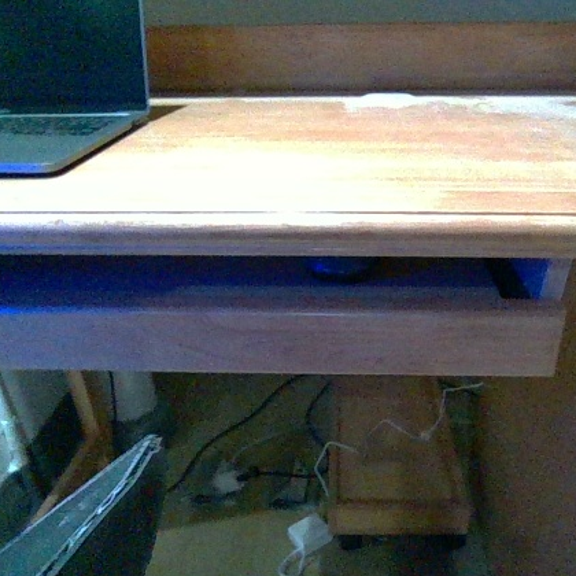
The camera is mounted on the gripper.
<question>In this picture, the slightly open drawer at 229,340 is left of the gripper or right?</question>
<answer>left</answer>
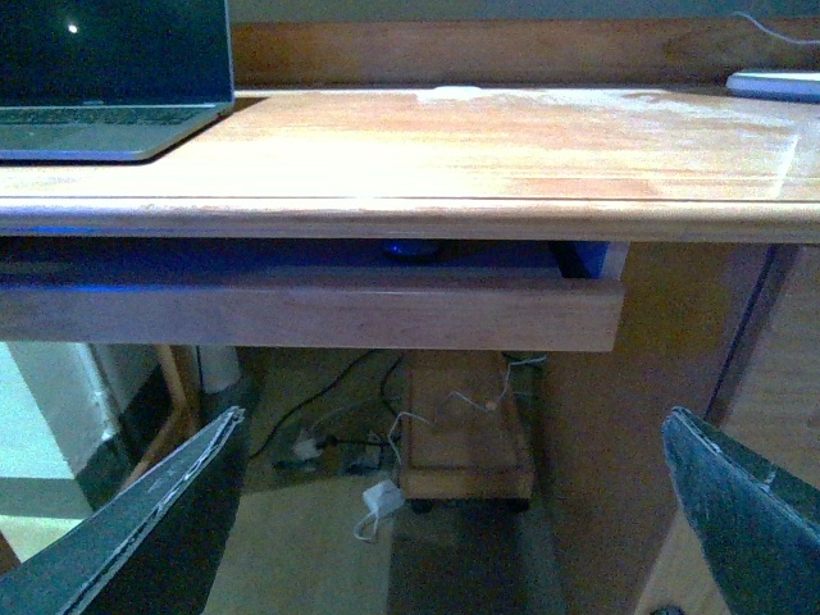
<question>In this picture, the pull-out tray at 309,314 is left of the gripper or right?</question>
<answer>left</answer>
